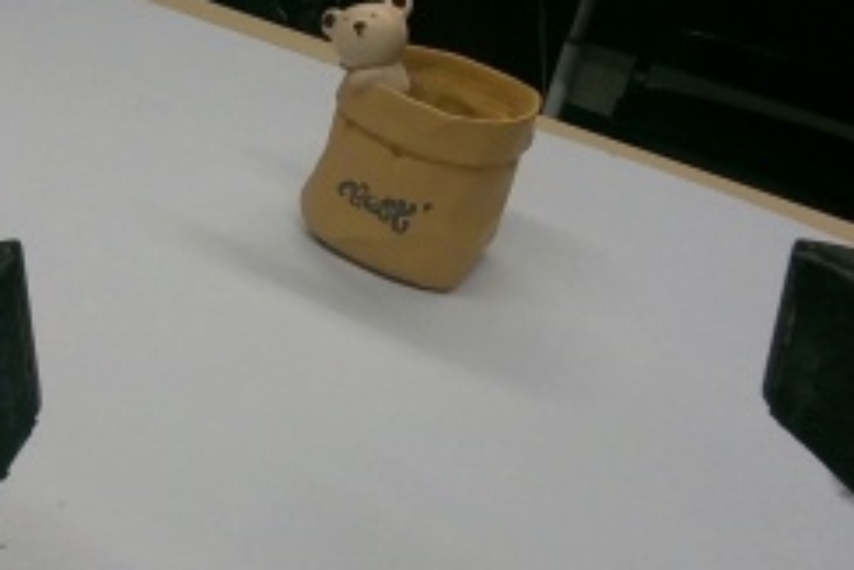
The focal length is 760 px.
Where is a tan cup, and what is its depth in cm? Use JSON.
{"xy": [404, 194], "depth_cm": 28.7}
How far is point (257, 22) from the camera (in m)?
0.642
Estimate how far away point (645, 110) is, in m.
1.205
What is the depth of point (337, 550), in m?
0.199
